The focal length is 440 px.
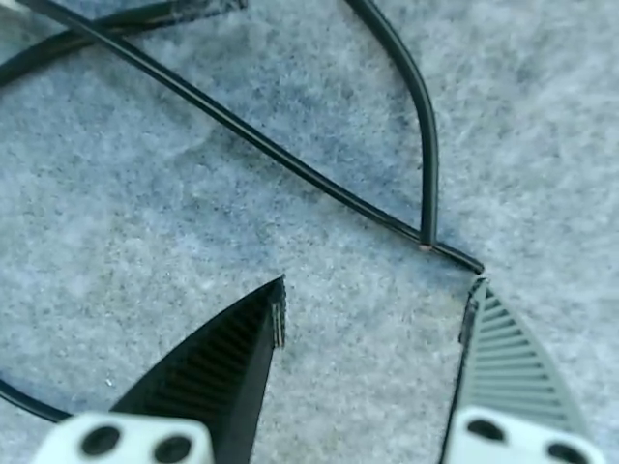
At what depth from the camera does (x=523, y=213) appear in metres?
0.141

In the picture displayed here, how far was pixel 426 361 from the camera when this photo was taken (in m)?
0.155

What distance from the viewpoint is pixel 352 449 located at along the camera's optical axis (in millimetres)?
164

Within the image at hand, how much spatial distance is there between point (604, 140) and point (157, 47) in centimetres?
13.9

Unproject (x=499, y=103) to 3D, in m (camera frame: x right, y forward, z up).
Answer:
(0.058, 0.133, 0.038)

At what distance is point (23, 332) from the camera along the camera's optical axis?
0.524ft

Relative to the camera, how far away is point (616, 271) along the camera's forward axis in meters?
0.143

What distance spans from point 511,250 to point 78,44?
152 mm

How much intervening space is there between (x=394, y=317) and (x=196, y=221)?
0.247ft

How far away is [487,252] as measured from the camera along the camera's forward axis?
14.5 centimetres

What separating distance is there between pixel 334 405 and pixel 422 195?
8.3 cm

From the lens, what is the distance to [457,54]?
130mm

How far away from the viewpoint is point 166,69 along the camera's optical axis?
133 mm

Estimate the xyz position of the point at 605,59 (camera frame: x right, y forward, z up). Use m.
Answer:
(0.088, 0.129, 0.050)

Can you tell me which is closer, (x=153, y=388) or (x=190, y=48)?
(x=153, y=388)

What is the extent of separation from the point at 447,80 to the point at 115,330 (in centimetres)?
14.0

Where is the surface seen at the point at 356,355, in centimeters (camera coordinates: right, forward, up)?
(1.7, 15.6, -4.5)

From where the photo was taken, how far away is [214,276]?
15.2 centimetres

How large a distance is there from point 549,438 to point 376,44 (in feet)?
0.355

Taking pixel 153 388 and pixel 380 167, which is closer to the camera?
pixel 153 388
